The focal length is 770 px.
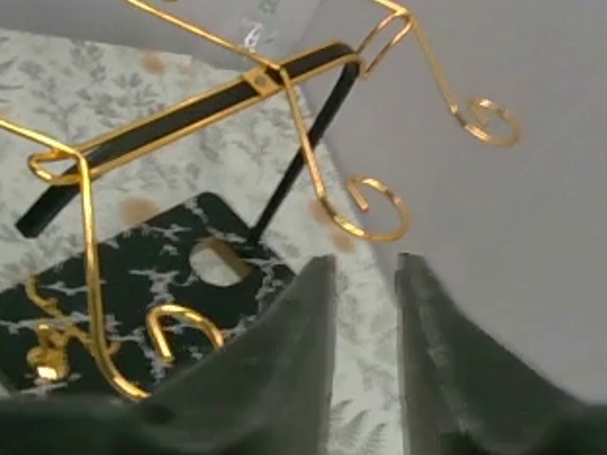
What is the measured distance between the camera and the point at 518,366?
92mm

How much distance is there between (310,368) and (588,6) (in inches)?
23.02

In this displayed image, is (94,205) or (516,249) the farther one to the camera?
(94,205)

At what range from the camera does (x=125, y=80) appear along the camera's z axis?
2.731ft

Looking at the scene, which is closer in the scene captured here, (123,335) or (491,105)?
(123,335)

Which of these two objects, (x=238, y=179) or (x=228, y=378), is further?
(x=238, y=179)

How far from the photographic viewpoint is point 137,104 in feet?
2.672

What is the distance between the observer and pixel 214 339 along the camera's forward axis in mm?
635

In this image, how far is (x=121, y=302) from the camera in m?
0.629

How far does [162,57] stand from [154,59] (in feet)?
0.038

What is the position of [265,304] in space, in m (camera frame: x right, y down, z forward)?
(-0.032, 0.067, 0.686)

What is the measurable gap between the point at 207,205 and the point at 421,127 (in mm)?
228

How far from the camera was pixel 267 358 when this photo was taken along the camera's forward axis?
0.094 metres

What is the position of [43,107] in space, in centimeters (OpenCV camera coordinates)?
(-25.0, -11.7, 75.7)

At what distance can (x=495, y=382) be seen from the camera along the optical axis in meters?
0.085

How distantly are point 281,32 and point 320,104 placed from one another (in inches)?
4.40

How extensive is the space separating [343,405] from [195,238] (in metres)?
0.198

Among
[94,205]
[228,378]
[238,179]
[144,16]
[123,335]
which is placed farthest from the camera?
[144,16]

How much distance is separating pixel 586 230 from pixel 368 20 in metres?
0.376

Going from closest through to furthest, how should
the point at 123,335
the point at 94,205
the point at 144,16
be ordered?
1. the point at 123,335
2. the point at 94,205
3. the point at 144,16

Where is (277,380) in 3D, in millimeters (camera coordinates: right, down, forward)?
(-3, 17, 87)

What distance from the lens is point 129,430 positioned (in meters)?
0.038

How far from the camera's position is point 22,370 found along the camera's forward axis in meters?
0.561
